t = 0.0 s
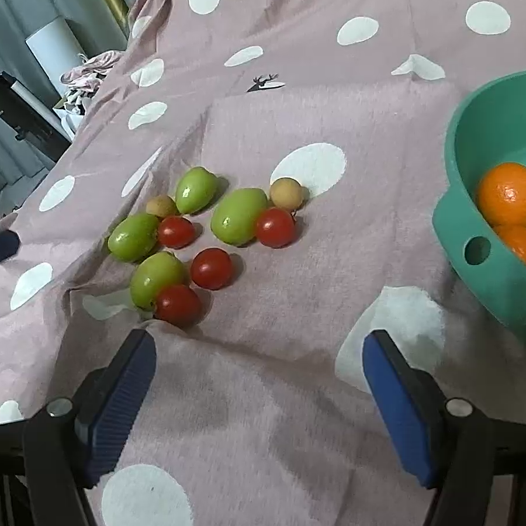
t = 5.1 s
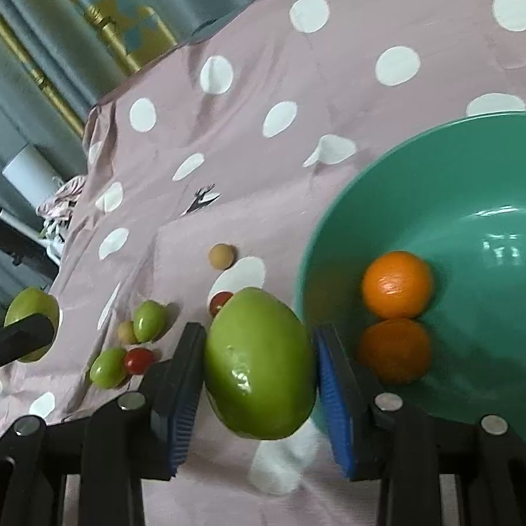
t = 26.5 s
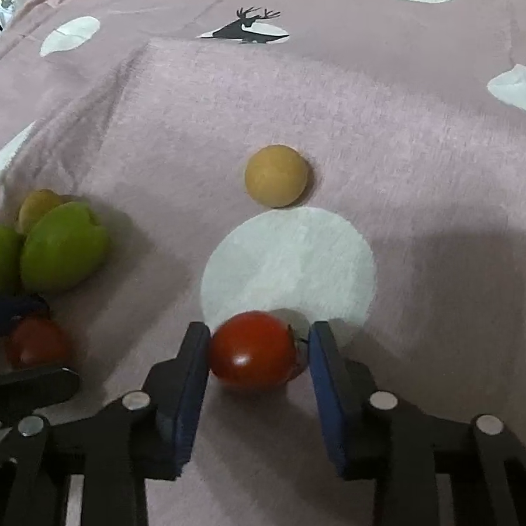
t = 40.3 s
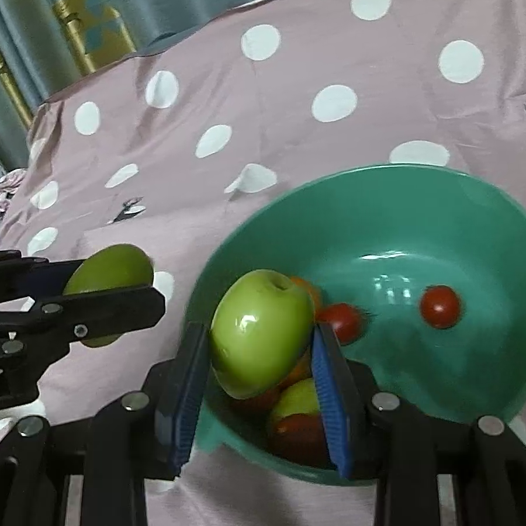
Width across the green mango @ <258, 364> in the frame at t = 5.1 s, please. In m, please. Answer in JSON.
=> {"result_m": 0.034}
